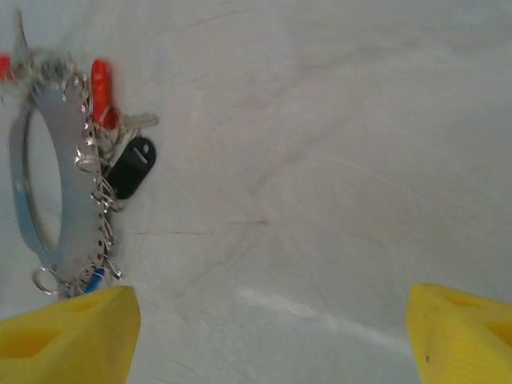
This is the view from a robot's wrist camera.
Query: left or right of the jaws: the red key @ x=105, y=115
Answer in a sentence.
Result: Relative to the end effector, the red key @ x=105, y=115 falls on the left.
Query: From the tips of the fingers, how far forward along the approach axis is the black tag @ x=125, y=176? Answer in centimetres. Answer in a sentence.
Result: The forward distance from the fingertips along the gripper's pointing direction to the black tag @ x=125, y=176 is 14.5 centimetres.
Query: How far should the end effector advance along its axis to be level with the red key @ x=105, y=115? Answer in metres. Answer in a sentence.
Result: In the gripper's forward direction, the gap from the tips to the red key @ x=105, y=115 measures 0.161 metres.
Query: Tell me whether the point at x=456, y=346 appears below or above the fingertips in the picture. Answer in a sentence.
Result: The point at x=456, y=346 appears below the fingertips in the picture.
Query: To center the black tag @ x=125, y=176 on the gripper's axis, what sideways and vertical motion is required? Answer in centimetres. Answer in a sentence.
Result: The in-plane displacement from the gripper axis to the black tag @ x=125, y=176 amounts to 9.4 centimetres left and 4.0 centimetres down.
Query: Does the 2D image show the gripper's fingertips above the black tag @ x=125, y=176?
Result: No.
